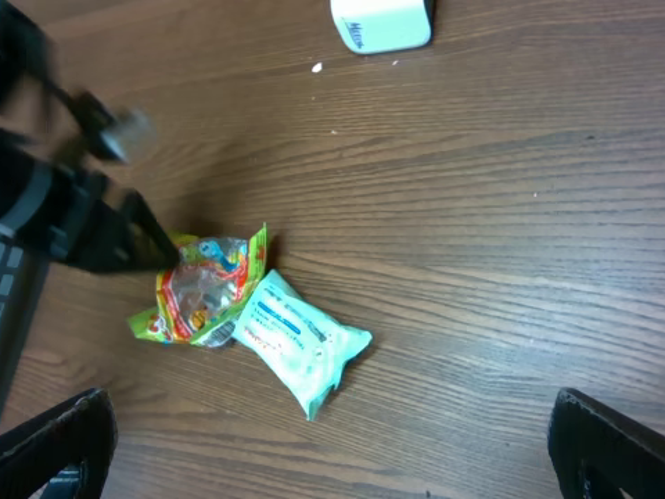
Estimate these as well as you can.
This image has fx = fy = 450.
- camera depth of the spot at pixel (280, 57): 0.52 m
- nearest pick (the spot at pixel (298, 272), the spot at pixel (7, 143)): the spot at pixel (7, 143)
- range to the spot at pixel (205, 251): 0.44 m
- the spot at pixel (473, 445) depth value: 0.33 m
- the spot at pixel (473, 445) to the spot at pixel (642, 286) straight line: 0.16 m
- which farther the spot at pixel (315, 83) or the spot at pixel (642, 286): the spot at pixel (315, 83)
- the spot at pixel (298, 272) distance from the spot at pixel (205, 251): 0.09 m
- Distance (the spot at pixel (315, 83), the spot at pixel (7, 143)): 0.29 m
